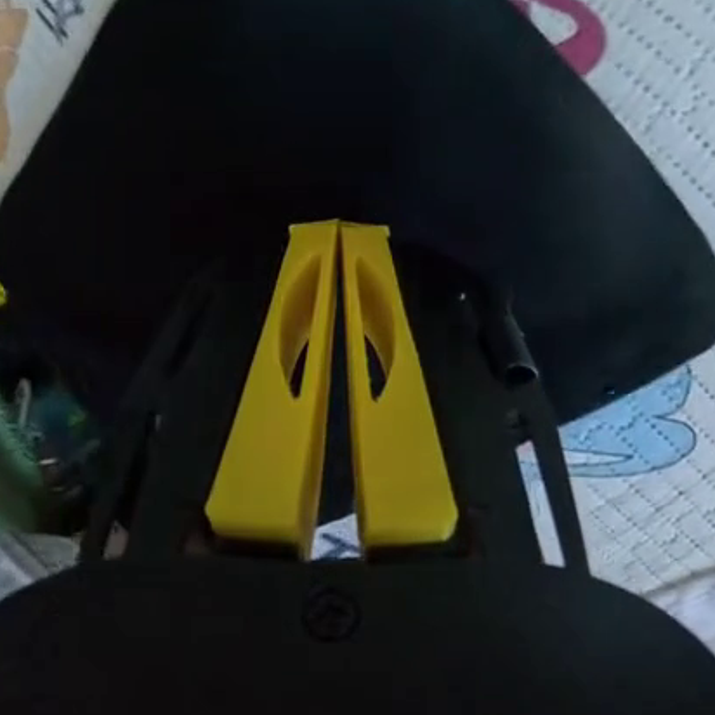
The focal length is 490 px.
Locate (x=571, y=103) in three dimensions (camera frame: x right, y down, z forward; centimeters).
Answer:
(8.2, -9.1, 15.5)

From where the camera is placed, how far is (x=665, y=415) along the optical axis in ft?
0.63

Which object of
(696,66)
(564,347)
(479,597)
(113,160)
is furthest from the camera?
(113,160)

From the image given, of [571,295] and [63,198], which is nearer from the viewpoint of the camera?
[571,295]

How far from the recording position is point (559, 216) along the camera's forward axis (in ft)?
0.57

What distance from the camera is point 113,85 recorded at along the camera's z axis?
0.750ft

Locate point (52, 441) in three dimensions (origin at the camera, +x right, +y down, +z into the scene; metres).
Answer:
(-0.334, 0.109, 0.487)

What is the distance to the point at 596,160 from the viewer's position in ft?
0.53

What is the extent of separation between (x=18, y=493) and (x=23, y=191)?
1.298 ft

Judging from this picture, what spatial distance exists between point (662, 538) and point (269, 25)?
0.31 metres

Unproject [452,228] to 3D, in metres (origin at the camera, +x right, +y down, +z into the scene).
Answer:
(0.039, -0.052, 0.192)

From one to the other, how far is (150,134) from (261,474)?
231mm

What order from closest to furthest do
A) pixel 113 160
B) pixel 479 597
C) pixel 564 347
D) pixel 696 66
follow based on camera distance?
pixel 479 597 < pixel 696 66 < pixel 564 347 < pixel 113 160

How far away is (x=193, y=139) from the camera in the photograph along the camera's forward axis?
22.1 centimetres

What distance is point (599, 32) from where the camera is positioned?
13.9 centimetres

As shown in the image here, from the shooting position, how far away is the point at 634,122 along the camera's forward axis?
0.15 meters

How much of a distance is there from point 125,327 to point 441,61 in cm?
24.1

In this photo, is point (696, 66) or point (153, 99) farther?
point (153, 99)

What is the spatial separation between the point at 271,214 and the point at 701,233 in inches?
7.35

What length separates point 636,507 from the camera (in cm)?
21.4

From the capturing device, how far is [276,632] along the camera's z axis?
51mm

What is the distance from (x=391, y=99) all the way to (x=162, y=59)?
0.433ft

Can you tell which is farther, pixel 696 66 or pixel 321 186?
pixel 321 186
